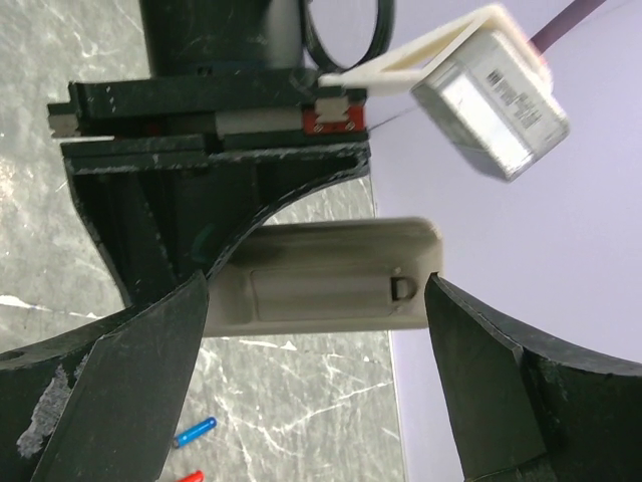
Operator: Does the spot at column 412, row 219 sit beyond the 0.1 metres mark from the camera?
(a) Yes
(b) No
Robot: (a) Yes
Operator: what depth is the spot at column 362, row 94 at
(a) 0.026 metres
(b) 0.118 metres
(c) 0.043 metres
(d) 0.071 metres
Robot: (b) 0.118 metres
Operator: How far back from the lens is the spot at column 28, row 277?
(a) 0.283 metres
(b) 0.153 metres
Robot: (a) 0.283 metres
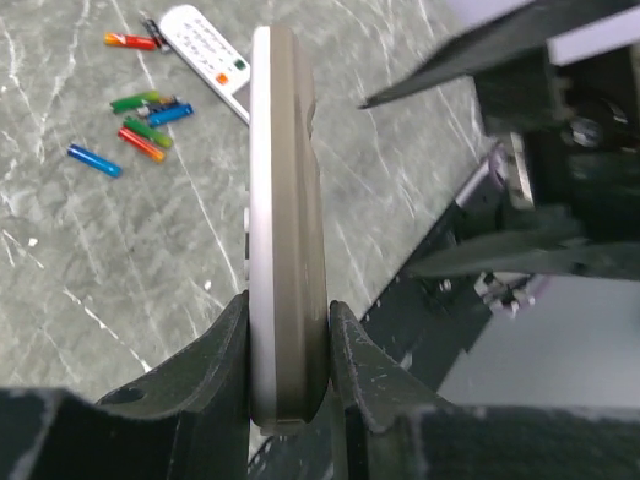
Operator: Does the spot at column 460, row 189 sit beyond the 0.4 metres mark from the camera?
(a) Yes
(b) No
Robot: (a) Yes
Operator: what depth is the spot at column 32, row 165 at
(a) 0.388 metres
(b) 0.837 metres
Robot: (a) 0.388 metres
Operator: How far back from the lens is the spot at column 638, row 233?
(a) 0.147 metres
(b) 0.097 metres
(c) 0.221 metres
Robot: (c) 0.221 metres
